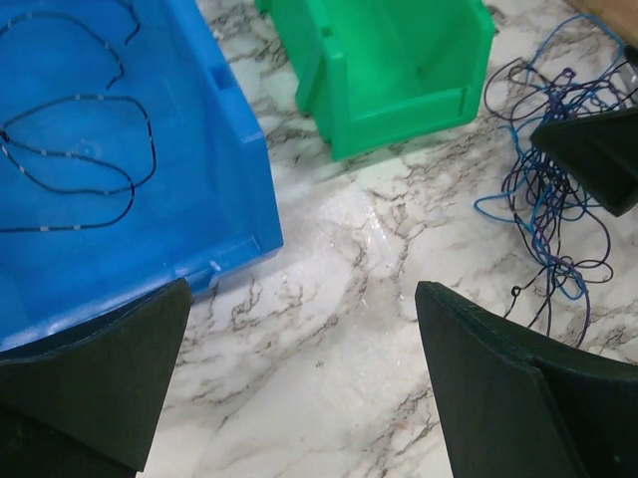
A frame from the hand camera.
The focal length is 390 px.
the surface at [91, 328] vs the surface at [317, 365] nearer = The surface at [91, 328]
the surface at [396, 355] depth beyond the surface at [102, 410] = 17.9 cm
the surface at [506, 448] distance from lens = 8.0 cm
estimated 3D distance, the surface at [91, 328] to the surface at [441, 280] = 24.2 cm
spatial distance the surface at [131, 393] to the surface at [506, 448] = 9.0 cm
